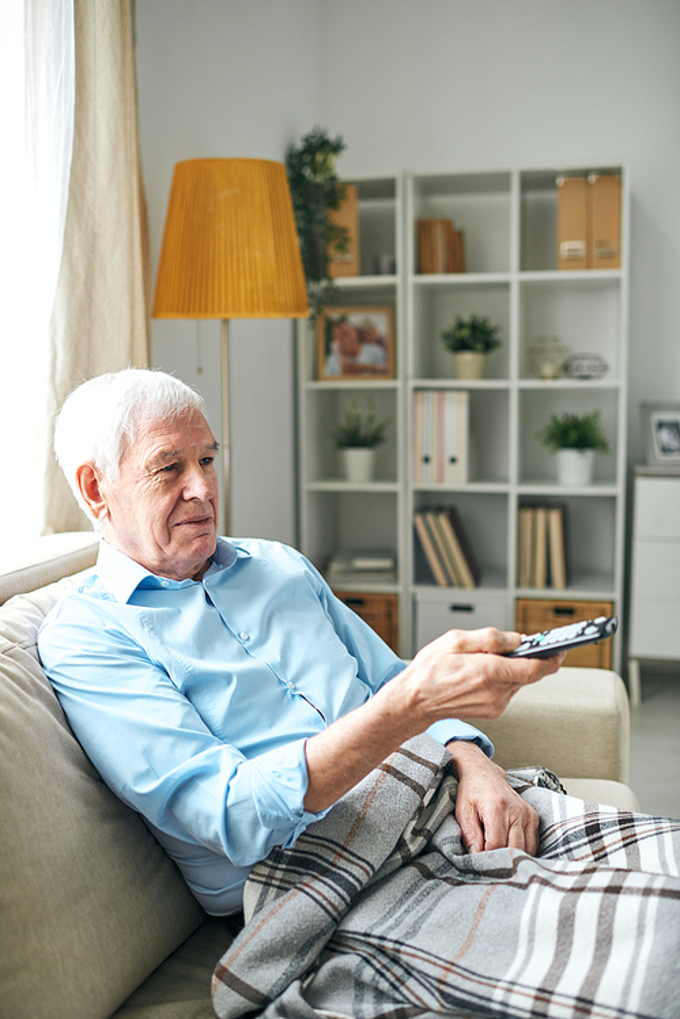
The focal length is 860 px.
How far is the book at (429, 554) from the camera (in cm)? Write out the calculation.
Endpoints: (417, 512), (442, 586)
Physical size ≈ 28.5 cm
Size in pixels = √((442 - 417)² + (586 - 512)²) = 78 px
Depth = focal length · physical size / size in pixels = 860 · 28.5 / 78 = 314.2 cm
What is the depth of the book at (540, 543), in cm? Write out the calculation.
Endpoints: (540, 508), (539, 588)
Physical size ≈ 29.0 cm
Size in pixels = √((540 - 539)² + (588 - 508)²) = 80 px
Depth = focal length · physical size / size in pixels = 860 · 29.0 / 80 = 311.8 cm
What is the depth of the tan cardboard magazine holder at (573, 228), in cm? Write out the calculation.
Endpoints: (572, 176), (572, 269)
Physical size ≈ 32.1 cm
Size in pixels = 269 - 176 = 93 px
Depth = focal length · physical size / size in pixels = 860 · 32.1 / 93 = 296.8 cm
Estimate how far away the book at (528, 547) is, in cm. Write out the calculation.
Endpoints: (527, 508), (527, 587)
Physical size ≈ 29.0 cm
Size in pixels = 587 - 508 = 79 px
Depth = focal length · physical size / size in pixels = 860 · 29.0 / 79 = 315.7 cm
